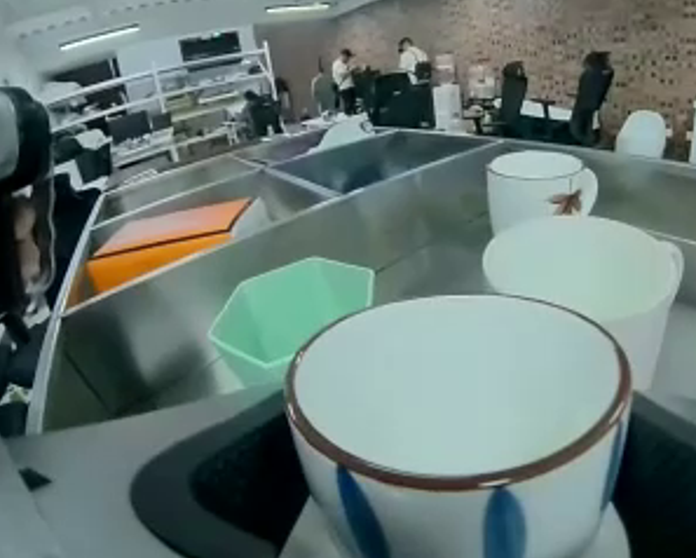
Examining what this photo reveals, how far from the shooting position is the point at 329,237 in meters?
0.30

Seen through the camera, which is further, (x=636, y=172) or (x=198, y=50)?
(x=198, y=50)

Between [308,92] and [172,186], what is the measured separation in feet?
20.05

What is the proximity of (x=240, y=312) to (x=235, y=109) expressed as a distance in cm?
667.3

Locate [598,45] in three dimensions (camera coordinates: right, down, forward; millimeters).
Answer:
(2503, -2451, 2549)

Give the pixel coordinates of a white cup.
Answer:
(462, 441)

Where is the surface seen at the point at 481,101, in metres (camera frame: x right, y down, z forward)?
(1.578, -2.214, 3.830)

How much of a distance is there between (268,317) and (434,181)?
0.23 metres

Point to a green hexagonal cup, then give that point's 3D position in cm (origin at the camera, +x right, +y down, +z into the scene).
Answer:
(287, 312), at (-3.1, 1.7, 18.6)

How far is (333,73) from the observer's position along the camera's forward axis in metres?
5.40

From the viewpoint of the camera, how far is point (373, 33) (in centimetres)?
541.0

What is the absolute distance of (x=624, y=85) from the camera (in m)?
2.54

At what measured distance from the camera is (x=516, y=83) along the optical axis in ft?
8.20

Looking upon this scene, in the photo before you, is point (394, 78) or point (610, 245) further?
point (394, 78)

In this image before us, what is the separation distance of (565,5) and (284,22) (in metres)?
4.53

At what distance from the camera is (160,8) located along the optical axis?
459.7cm

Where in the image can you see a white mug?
(587, 282)

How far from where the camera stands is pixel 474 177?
0.36 metres

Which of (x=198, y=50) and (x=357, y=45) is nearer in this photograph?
(x=198, y=50)

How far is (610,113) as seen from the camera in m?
2.83
